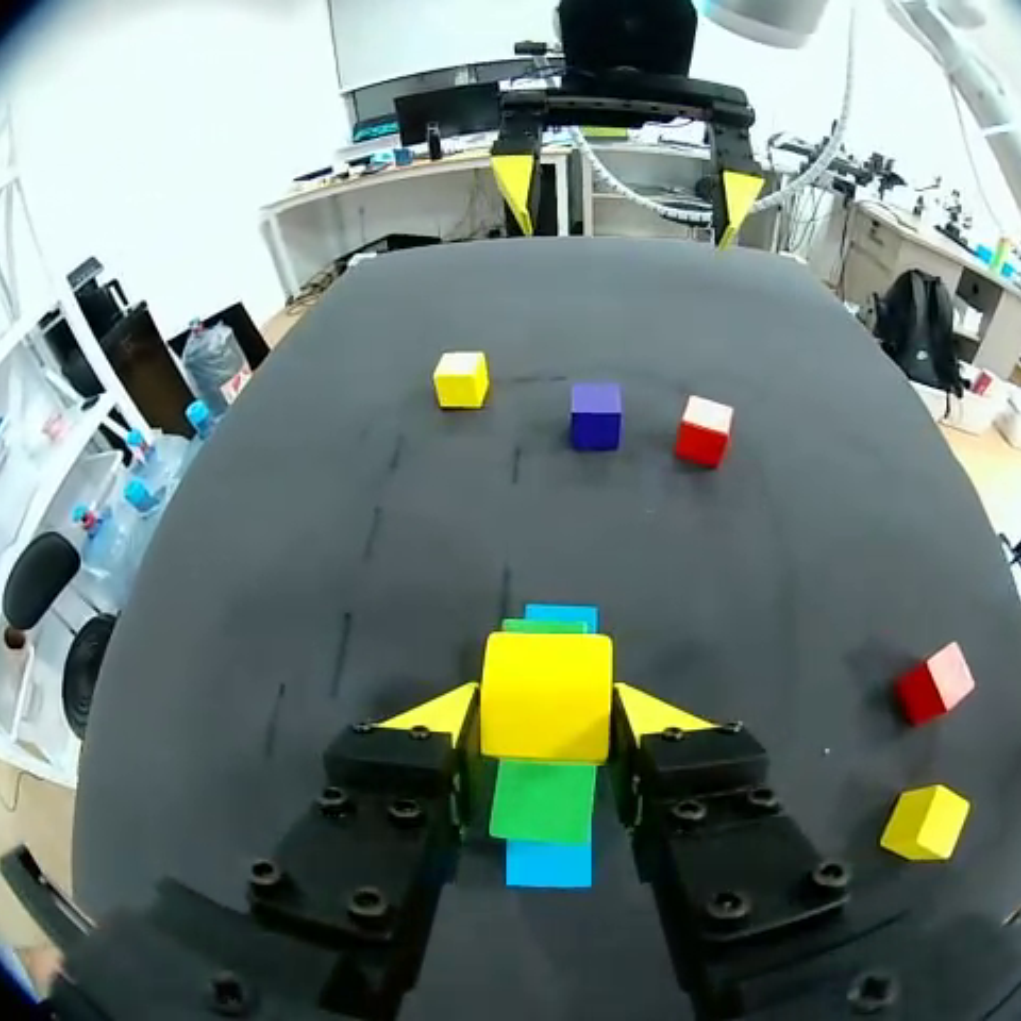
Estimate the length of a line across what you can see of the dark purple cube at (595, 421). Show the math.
Physical size: about 4.2 cm
Opposite edges: (595, 383), (595, 449)
Size in pixels = 449 - 383 = 66 px
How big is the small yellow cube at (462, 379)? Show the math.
Physical size: about 3.7 cm
Opposite edges: (434, 379), (488, 379)
Size in pixels = 488 - 434 = 54 px
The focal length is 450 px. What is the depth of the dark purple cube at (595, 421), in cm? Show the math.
Depth = focal length * physical size / size in pixels = 450 * 4.2 / 66 = 28.6 cm
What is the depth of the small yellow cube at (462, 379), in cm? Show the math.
Depth = focal length * physical size / size in pixels = 450 * 3.7 / 54 = 30.8 cm
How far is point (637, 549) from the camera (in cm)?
23.7
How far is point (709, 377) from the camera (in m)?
0.327
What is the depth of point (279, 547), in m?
0.250
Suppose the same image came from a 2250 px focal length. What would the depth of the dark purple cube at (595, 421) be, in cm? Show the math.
Depth = focal length * physical size / size in pixels = 2250 * 4.2 / 66 = 143.2 cm
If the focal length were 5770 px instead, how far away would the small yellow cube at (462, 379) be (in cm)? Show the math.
Depth = focal length * physical size / size in pixels = 5770 * 3.7 / 54 = 395.4 cm
